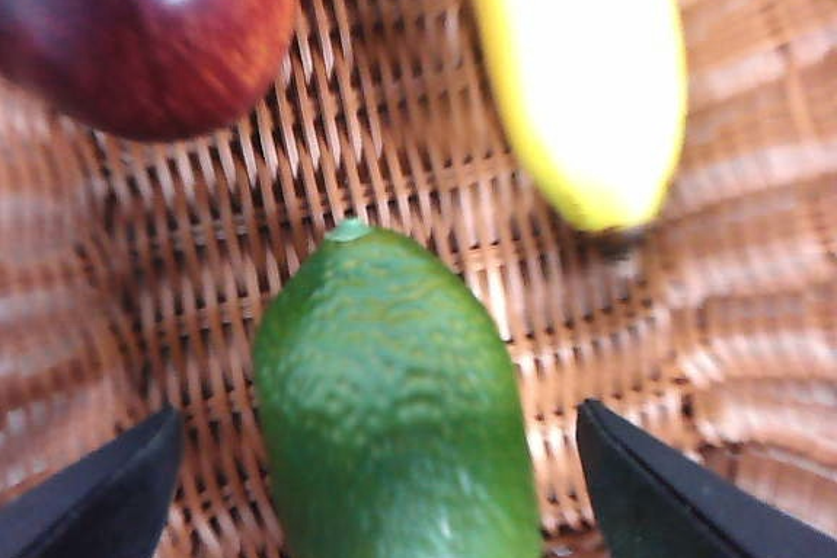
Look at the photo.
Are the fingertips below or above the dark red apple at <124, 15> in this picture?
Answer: below
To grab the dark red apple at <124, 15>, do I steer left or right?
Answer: left
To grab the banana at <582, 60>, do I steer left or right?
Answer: right
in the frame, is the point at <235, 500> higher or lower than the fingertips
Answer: lower
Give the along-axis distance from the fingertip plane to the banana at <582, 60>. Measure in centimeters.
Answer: 3.6 cm
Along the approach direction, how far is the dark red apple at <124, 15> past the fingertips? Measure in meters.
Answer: 0.015 m
